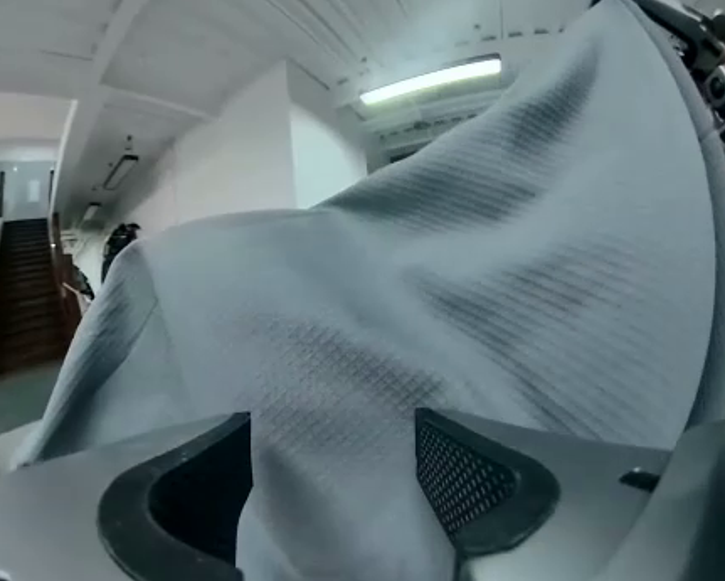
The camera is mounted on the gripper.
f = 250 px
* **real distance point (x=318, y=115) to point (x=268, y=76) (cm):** 59
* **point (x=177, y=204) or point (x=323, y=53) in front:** point (x=323, y=53)
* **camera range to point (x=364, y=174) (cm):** 302
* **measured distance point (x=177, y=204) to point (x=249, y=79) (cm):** 174
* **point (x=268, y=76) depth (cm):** 176
